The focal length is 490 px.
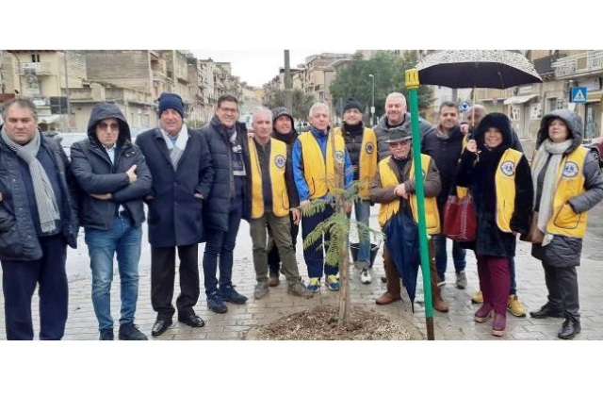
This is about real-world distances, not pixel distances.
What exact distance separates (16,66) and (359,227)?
3.72 meters

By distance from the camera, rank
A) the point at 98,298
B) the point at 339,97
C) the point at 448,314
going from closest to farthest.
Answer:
1. the point at 98,298
2. the point at 448,314
3. the point at 339,97

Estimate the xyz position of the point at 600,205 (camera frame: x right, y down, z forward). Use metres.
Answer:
(6.75, 0.16, 10.98)

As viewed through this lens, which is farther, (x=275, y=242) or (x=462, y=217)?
(x=275, y=242)

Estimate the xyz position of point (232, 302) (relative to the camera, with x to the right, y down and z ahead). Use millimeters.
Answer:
(-694, 1044, 4879)

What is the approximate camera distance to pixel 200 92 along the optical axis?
6797 mm

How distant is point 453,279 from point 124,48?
420cm

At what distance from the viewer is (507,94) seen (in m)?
9.14

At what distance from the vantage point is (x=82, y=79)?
5.53m

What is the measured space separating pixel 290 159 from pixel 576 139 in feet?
8.27

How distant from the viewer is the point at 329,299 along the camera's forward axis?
4.91 meters

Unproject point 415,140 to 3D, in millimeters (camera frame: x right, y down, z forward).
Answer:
(822, -410, 3496)

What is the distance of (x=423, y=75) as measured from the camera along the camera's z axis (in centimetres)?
496

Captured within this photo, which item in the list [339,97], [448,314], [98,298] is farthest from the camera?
[339,97]

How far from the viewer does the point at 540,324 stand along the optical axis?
4.24m

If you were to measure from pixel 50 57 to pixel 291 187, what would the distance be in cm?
269

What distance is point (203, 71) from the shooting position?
6031 millimetres

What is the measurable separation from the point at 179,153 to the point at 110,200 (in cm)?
68

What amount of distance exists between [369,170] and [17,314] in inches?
135

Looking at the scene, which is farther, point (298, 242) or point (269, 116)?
point (298, 242)

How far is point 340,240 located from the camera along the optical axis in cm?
385

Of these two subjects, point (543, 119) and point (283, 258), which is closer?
point (543, 119)

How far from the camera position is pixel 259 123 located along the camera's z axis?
4766mm
